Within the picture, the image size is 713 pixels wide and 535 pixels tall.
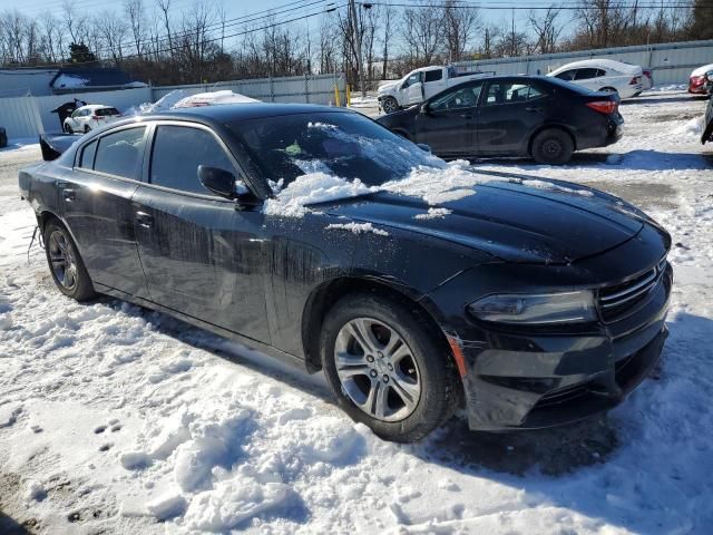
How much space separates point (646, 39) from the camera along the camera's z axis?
45.9 meters

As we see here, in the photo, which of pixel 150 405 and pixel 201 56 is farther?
pixel 201 56

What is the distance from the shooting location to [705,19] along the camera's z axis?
4116 centimetres

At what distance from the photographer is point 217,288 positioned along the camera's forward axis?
3299 millimetres

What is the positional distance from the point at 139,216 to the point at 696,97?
22.6m

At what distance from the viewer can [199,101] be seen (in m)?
21.1

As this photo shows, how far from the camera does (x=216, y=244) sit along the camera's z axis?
323cm

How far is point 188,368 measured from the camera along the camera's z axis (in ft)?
11.8

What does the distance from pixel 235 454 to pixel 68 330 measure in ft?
7.38

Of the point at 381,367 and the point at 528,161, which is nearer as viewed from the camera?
the point at 381,367

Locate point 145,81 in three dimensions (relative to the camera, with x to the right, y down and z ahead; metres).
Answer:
(-21.83, -19.18, 58.34)

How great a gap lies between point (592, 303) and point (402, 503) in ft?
3.77

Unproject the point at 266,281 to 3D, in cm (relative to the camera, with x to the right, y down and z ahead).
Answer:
(-48, 7, 301)

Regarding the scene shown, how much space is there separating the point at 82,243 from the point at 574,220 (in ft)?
11.8

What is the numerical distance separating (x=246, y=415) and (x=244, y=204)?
3.73 ft

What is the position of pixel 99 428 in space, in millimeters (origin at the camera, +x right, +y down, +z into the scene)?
(-1376, 863, 3023)

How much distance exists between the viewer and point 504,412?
2.38m

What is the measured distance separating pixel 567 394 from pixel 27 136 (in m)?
32.6

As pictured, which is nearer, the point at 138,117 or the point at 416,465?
the point at 416,465

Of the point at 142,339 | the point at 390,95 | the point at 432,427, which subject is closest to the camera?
the point at 432,427

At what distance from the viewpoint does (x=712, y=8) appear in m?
40.6

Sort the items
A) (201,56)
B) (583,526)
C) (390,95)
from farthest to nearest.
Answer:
1. (201,56)
2. (390,95)
3. (583,526)

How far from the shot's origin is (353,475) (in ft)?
8.34
